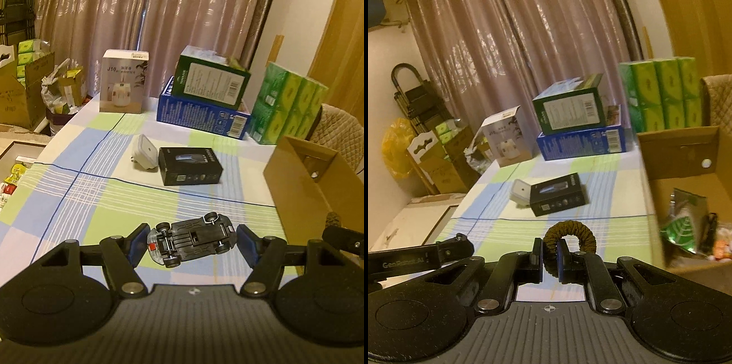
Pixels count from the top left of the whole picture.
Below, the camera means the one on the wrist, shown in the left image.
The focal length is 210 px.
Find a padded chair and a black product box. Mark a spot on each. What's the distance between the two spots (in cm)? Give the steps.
Padded chair: at (340, 134), depth ≈ 75.8 cm
Black product box: at (190, 166), depth ≈ 42.4 cm
Offset across the image ≈ 68.5 cm
Depth offset = 75.8 - 42.4 = 33.4 cm
Straight-line distance = √(offset across the image² + depth offset²) = √(68.5² + 33.4²) = 76.2 cm
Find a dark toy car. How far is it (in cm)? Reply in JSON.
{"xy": [191, 241], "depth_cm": 13.0}
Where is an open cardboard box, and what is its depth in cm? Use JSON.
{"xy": [297, 174], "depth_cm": 38.3}
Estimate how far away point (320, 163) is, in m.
0.52
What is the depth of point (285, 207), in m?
0.41
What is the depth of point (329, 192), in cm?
52.0
